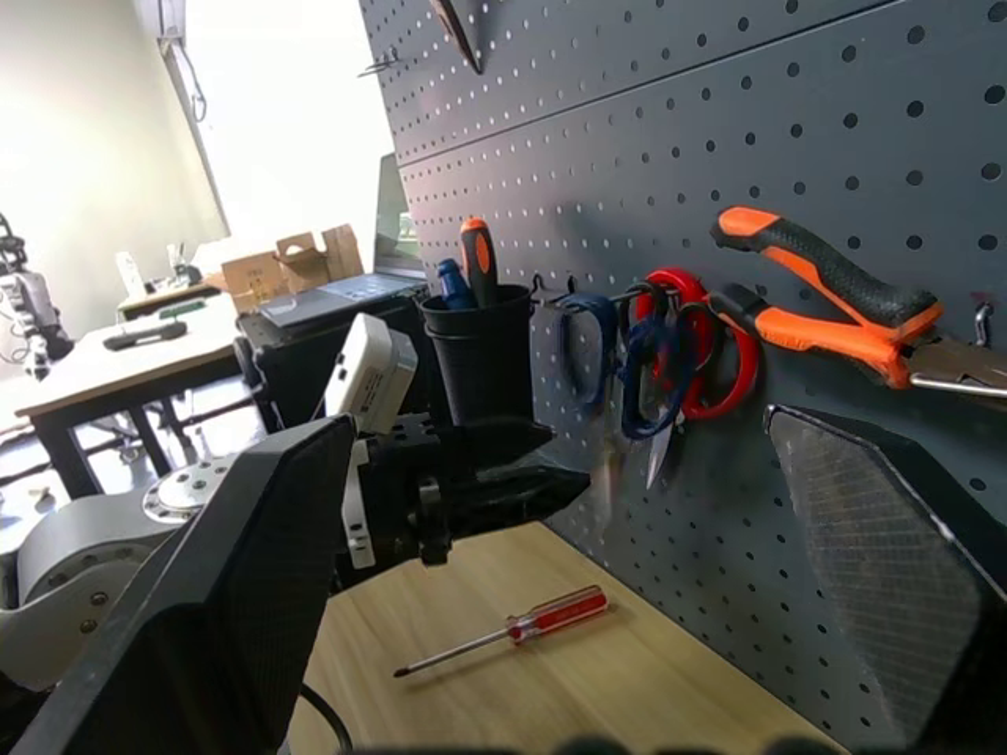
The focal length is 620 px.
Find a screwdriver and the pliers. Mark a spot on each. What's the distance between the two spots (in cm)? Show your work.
Screwdriver: at (589, 601), depth ≈ 50.3 cm
Pliers: at (892, 338), depth ≈ 20.7 cm
Offset across the image ≈ 20.3 cm
Depth offset = 50.3 − 20.7 = 29.6 cm
Distance = √(offset across the image² + depth offset²) = √(20.3² + 29.6²) = 35.9 cm
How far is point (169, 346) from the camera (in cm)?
126.0
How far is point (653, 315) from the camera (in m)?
0.35
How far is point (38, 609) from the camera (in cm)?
23.6
